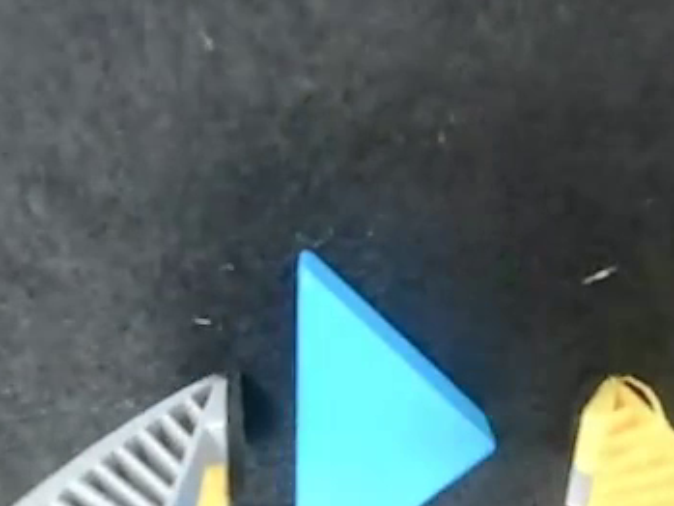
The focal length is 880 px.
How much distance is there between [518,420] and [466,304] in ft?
0.06

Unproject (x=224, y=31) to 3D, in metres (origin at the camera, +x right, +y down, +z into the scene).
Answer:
(-0.011, -0.022, 0.088)

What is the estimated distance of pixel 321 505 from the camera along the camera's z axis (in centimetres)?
11.4

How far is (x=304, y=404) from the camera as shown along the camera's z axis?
0.11 m

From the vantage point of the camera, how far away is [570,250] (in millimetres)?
101

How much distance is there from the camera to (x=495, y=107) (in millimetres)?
94

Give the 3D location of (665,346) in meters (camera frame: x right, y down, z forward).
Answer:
(0.039, 0.011, 0.108)

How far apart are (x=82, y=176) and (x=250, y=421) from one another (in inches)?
1.45

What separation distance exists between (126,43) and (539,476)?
0.07 metres

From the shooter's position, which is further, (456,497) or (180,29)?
(456,497)

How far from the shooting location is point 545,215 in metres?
0.10

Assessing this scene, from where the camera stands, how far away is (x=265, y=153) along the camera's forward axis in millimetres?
93

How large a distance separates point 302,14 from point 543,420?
0.06m

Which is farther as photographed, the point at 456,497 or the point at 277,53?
the point at 456,497

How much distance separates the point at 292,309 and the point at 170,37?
34mm

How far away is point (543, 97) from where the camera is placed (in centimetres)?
9.4

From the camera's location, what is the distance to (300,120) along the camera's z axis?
0.09 meters

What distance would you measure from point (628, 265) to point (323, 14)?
0.04m

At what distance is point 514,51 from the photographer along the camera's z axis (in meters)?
0.09

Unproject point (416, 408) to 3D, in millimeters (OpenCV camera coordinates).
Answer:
(10, 19, 108)

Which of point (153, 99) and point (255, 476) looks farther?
point (255, 476)
